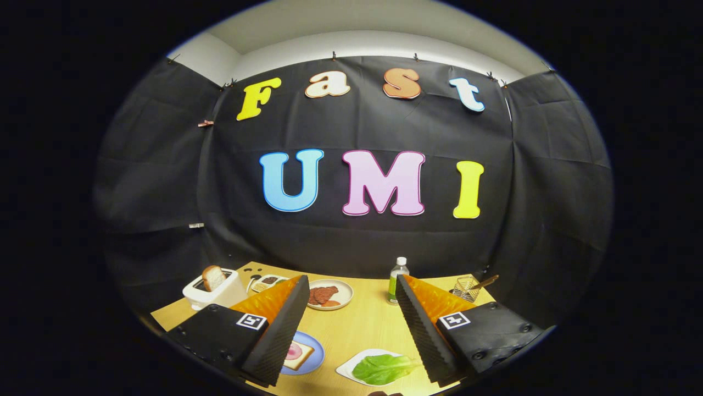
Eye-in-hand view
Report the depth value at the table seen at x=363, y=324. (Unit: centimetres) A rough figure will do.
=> It's roughly 43 centimetres from the lens.
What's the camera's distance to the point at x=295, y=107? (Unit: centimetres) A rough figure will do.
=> 77 centimetres or so.
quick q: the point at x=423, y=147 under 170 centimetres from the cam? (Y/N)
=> Y
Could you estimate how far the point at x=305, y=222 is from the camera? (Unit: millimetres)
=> The point at x=305, y=222 sits about 808 millimetres away.
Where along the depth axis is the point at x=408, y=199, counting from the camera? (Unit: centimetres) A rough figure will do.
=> About 76 centimetres.
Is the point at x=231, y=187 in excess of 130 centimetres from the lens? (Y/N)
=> N
